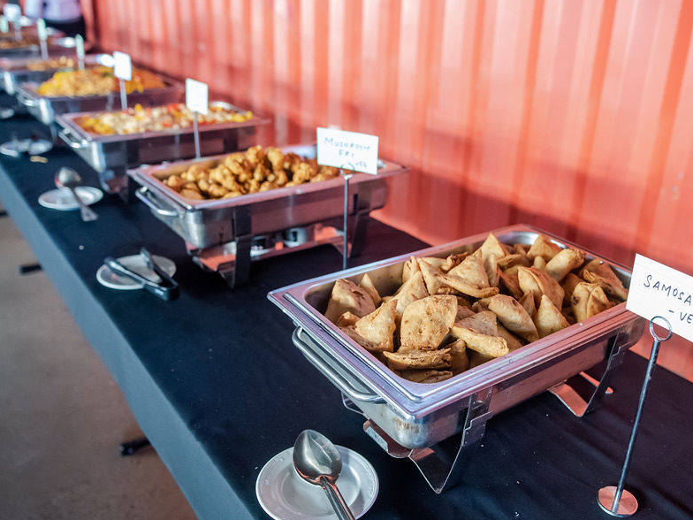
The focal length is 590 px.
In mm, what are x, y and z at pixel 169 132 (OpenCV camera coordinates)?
(-586, -426, 2001)

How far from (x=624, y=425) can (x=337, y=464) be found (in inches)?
19.8

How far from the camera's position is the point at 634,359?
1.14m

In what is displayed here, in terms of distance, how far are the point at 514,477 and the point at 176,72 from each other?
336 cm

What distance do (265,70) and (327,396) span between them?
201cm

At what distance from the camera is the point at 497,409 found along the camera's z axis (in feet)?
2.67

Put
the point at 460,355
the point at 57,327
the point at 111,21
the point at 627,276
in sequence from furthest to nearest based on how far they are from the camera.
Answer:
the point at 111,21
the point at 57,327
the point at 627,276
the point at 460,355

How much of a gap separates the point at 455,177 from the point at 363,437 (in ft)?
3.62

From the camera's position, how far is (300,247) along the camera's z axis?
5.34 feet

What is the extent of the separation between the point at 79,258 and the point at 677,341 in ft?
4.97

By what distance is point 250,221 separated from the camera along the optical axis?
138 centimetres

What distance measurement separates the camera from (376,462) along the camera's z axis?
0.88 meters

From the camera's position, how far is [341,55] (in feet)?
7.17

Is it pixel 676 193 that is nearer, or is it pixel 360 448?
pixel 360 448

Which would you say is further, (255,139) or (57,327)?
(255,139)

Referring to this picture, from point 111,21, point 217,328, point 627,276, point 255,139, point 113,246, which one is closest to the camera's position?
point 627,276

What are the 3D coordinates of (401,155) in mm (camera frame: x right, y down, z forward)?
(194, -364, 2029)

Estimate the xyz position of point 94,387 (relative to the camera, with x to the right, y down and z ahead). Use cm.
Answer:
(-86, 44, 208)

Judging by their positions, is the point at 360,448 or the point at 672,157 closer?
the point at 360,448

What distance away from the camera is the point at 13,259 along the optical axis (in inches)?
118

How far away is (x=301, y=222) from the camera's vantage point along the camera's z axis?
4.83 ft

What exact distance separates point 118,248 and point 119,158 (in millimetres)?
422

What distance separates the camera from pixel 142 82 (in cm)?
282
